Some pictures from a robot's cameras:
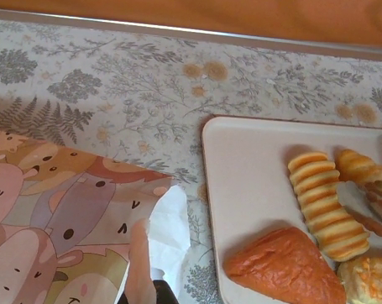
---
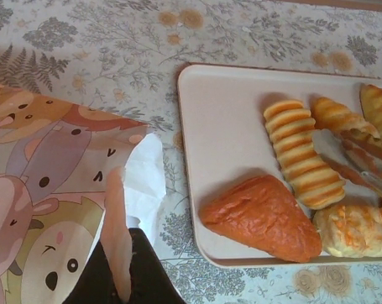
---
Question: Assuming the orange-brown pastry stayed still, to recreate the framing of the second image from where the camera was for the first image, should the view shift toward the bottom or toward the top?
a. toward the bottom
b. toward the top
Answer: a.

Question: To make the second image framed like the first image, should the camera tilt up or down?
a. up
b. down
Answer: a.

